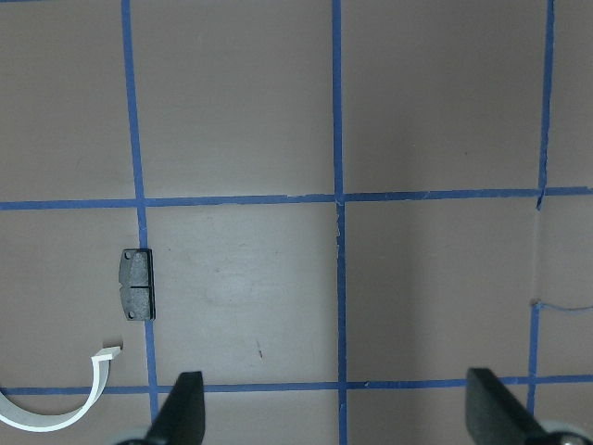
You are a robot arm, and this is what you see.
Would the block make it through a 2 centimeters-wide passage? No
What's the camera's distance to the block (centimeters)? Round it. 52
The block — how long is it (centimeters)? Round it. 9
